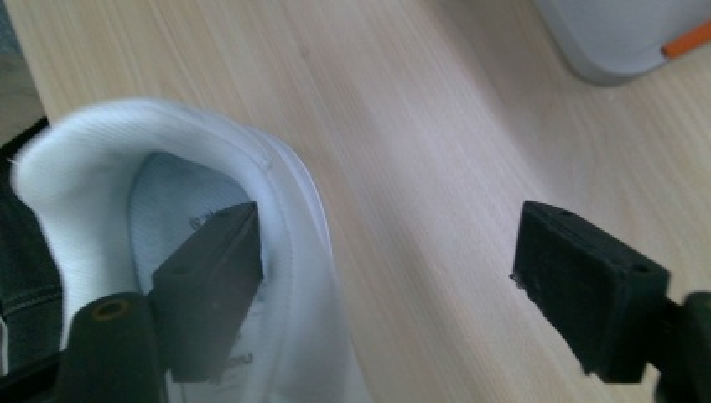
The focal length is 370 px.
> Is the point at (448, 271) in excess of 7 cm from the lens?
yes
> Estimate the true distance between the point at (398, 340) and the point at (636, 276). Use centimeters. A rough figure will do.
13 cm
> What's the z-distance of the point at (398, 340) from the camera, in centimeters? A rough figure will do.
18 cm
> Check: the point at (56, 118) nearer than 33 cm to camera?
yes
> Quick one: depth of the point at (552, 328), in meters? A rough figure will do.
0.17 m
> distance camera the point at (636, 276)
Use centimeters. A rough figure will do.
6 cm
